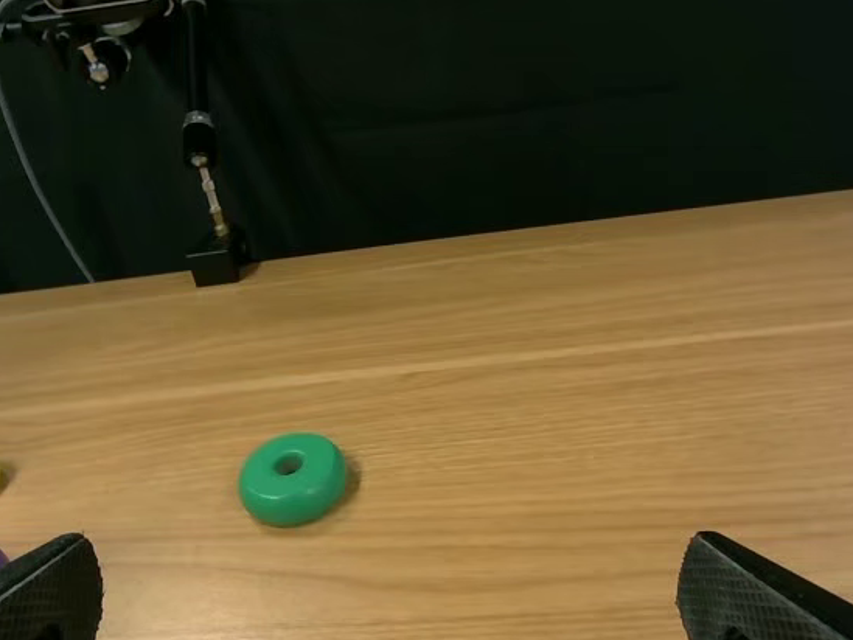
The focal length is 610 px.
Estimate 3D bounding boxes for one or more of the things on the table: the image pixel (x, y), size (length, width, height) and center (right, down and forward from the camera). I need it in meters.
- green ring: [291, 479]; [0.053, 0.051, 0.020]; [-0.070, 0.089, 0.314] m

